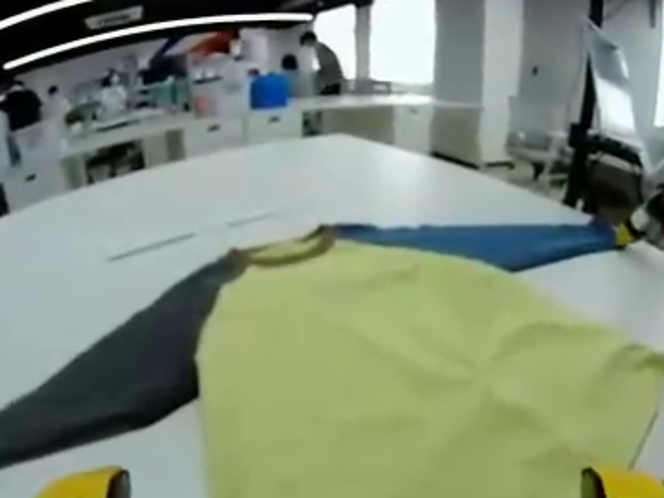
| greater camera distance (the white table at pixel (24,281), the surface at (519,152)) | The surface at (519,152). |
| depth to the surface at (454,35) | 3.7 metres. |
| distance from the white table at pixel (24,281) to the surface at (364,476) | 0.5 metres. |
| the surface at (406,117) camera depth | 3.0 metres. |
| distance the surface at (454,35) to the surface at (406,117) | 1.6 metres. |
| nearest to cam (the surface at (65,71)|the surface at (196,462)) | The surface at (196,462). |
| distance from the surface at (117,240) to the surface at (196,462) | 0.4 metres. |
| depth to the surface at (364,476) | 0.2 metres. |
